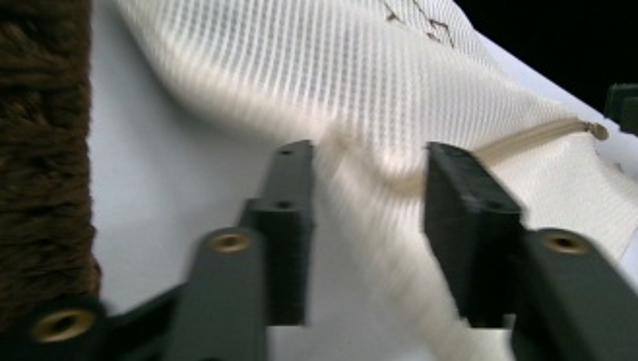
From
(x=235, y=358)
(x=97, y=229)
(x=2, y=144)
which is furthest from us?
(x=97, y=229)

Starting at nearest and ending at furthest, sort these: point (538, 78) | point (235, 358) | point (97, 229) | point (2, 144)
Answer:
point (235, 358) → point (2, 144) → point (97, 229) → point (538, 78)

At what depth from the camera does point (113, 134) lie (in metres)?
0.173

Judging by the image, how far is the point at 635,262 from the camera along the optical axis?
0.775 ft

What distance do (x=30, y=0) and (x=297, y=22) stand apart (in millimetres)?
123

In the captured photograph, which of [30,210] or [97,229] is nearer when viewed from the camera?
[30,210]

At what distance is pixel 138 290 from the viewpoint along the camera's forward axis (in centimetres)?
13.3

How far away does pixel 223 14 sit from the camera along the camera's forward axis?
0.164 m

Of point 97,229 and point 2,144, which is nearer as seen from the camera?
point 2,144

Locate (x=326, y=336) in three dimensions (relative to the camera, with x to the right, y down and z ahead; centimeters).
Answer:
(0.3, 5.2, 14.2)

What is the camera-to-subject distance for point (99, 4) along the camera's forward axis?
0.239m

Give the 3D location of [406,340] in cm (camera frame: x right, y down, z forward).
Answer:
(3.1, 5.6, 14.8)

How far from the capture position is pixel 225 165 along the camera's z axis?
0.597 feet

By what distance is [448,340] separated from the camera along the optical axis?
5.70 inches

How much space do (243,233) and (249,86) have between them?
0.090 m

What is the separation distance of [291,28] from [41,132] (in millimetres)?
116

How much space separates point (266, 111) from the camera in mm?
149

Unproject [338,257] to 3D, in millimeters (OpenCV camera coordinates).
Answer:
(8, 30, 167)

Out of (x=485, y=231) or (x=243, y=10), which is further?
(x=243, y=10)

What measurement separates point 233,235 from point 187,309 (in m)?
0.018

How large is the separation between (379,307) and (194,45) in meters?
0.119

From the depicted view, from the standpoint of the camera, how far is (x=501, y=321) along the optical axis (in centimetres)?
7.8

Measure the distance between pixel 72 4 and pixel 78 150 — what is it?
0.029m
